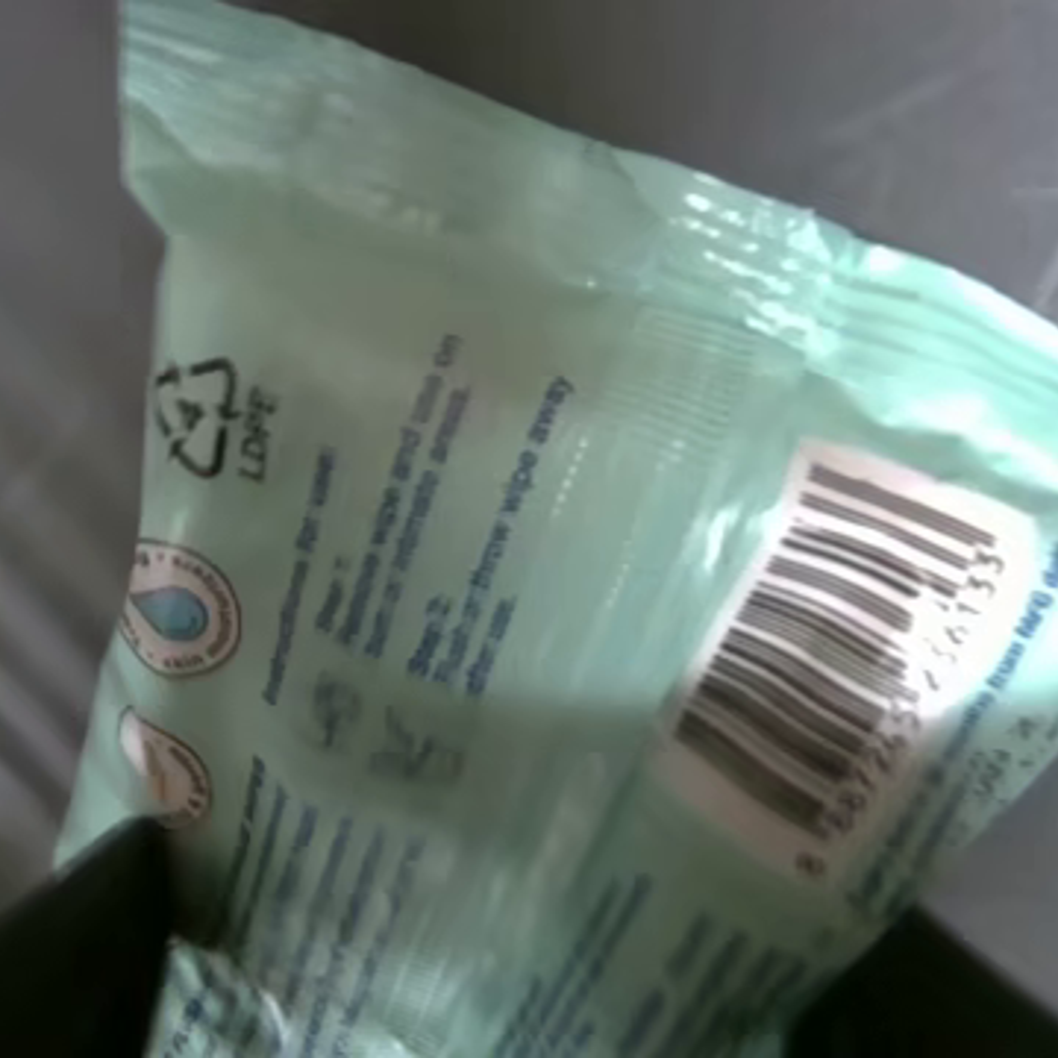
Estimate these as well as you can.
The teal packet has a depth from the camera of 7 centimeters.
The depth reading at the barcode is 7 centimeters.
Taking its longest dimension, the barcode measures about 3 centimeters.
